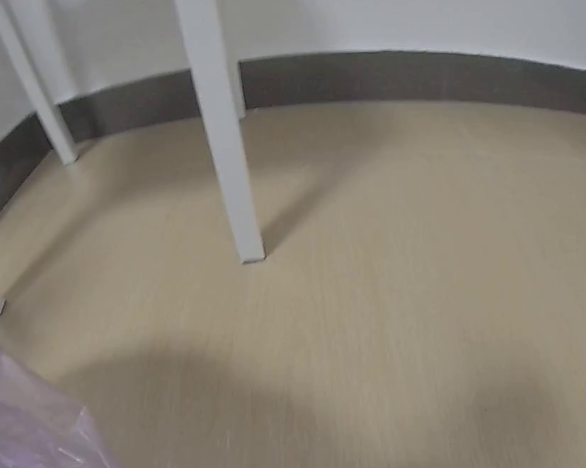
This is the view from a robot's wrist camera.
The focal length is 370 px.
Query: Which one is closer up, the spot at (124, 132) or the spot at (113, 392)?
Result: the spot at (113, 392)
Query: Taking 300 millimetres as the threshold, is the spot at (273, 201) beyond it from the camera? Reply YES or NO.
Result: YES
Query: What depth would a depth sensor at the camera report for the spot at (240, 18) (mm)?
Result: 596 millimetres
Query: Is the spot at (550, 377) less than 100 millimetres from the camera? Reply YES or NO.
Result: NO
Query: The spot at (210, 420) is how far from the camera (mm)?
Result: 256 millimetres
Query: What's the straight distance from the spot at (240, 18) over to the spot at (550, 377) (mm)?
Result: 658 millimetres
